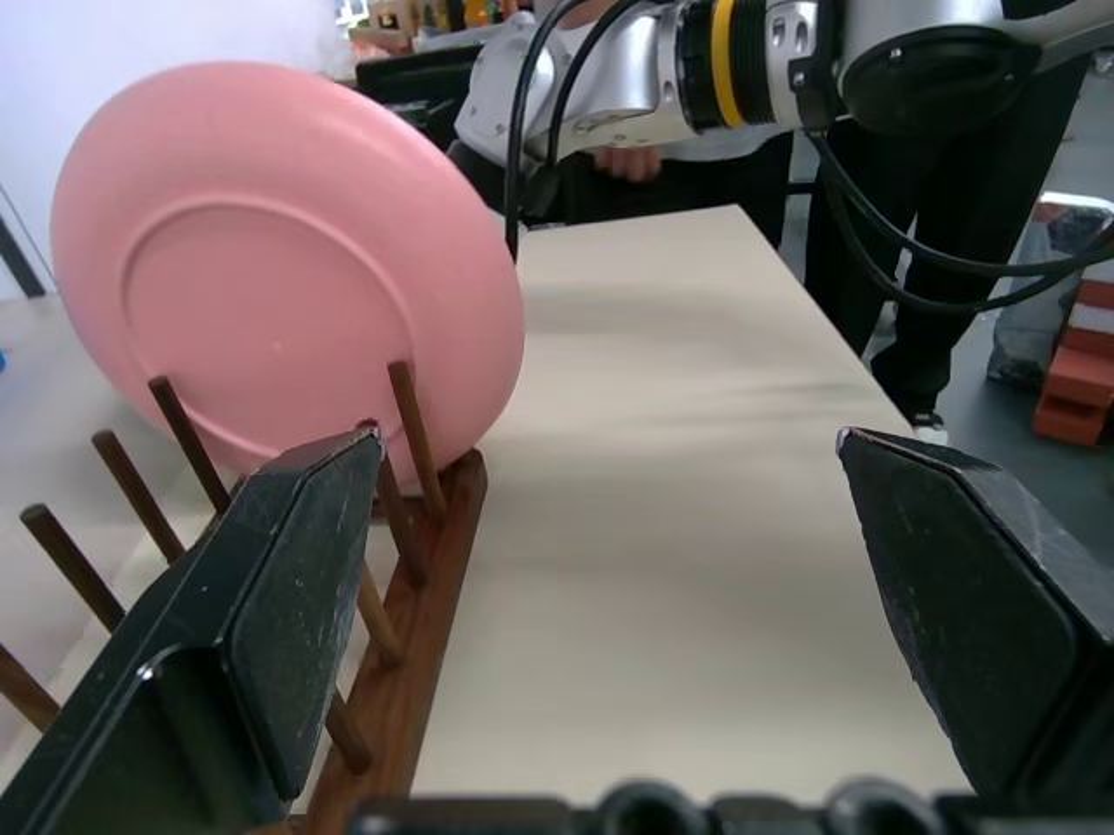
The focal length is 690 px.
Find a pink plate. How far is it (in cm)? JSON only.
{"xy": [288, 294], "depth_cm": 26.6}
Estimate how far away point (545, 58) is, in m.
0.34
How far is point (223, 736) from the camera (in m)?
0.06
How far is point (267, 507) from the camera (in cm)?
7.2
